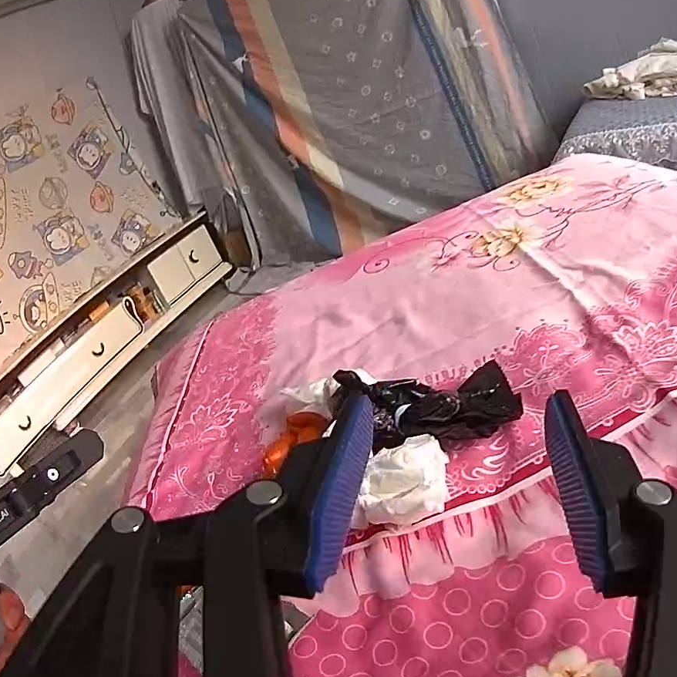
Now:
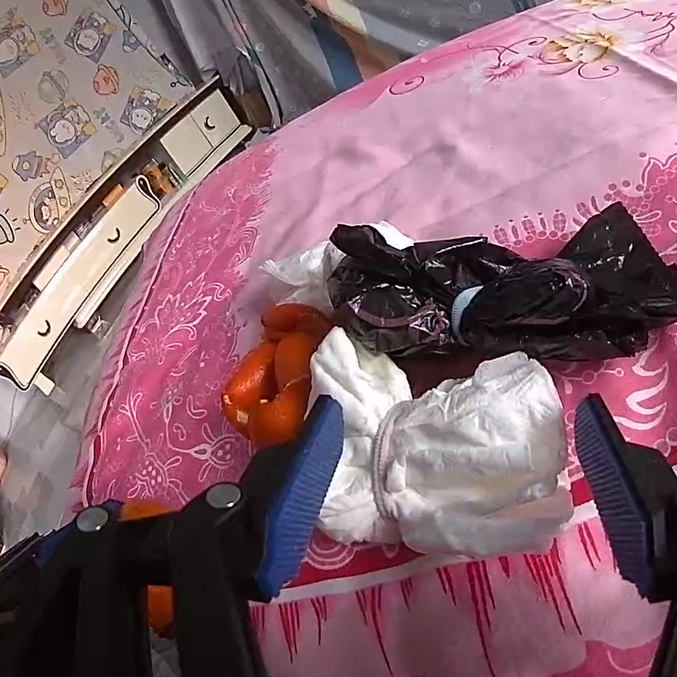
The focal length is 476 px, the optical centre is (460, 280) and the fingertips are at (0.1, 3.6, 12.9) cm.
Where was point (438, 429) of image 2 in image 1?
[384, 463]
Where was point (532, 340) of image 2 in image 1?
[432, 428]
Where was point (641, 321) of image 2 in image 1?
[485, 417]
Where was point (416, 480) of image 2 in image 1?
[373, 488]
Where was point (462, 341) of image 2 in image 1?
[399, 431]
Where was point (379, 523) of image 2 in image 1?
[355, 512]
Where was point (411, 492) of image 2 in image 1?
[371, 495]
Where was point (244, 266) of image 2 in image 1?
[261, 391]
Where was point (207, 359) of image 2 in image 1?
[239, 447]
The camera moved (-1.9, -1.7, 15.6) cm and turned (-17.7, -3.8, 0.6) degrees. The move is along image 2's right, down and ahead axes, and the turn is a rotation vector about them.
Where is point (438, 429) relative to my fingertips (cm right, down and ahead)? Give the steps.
Same point in image 1: (384, 463)
Lens distortion: too large to triangulate
Estimated depth ≈ 12.0 cm
Right of the camera ≈ -0.6 cm
Down from the camera ≈ 3.9 cm
Offset = (right, down, depth) − fingertips = (-0.6, 3.9, 12.0) − (0.1, 3.6, 12.9) = (-0.7, 0.3, -0.9) cm
Between the fingers? yes
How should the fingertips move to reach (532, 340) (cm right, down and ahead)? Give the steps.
Same point in image 1: (432, 428)
Lens distortion: small
Without the rotation = (432, 428) rotated by (17.7, 3.8, -0.6) degrees = (465, 276)
Disparity in x = 465 − 532 = -67 px
Pixels from centre = 465 − 460 = 5 px
Depth = (focal length × move right − pixels from centre × move ahead) ÷ disparity = (476 × (-1.9) − 5 × 15.6) ÷ (-67) = (-904.4 − 78) ÷ (-67) = -982.4 ÷ (-67) = 14.7 cm
Right of the camera = (x − centre x) × depth ÷ focal length = (532 − 460) × 14.7 ÷ 476 = 2.2 cm
Down from the camera = (y − centre y) × depth ÷ focal length = (340 − 280) × 14.7 ÷ 476 = 1.9 cm
Offset = (right, down, depth) − fingertips = (2.2, 1.9, 14.7) − (0.1, 3.6, 12.9) = (2.1, -1.7, 1.8) cm
Between the fingers? no
